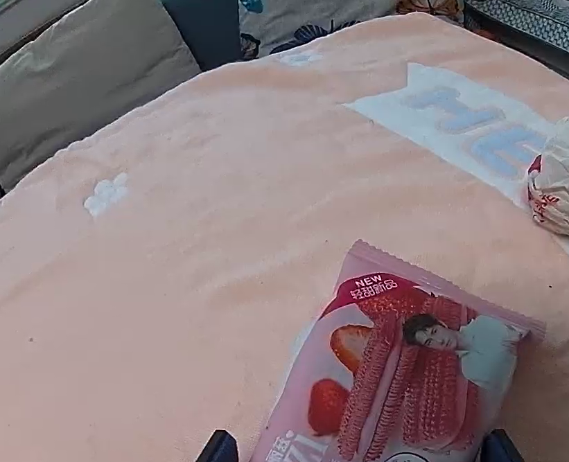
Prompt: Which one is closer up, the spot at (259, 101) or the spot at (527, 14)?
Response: the spot at (259, 101)

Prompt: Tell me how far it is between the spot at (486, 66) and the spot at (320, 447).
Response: roughly 311 mm

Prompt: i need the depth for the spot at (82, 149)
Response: roughly 377 mm

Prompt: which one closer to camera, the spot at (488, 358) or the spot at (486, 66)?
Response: the spot at (488, 358)

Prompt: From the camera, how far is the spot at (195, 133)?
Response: roughly 317 mm

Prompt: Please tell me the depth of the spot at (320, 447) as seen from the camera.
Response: roughly 99 mm

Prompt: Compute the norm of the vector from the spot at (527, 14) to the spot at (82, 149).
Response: roughly 1042 mm

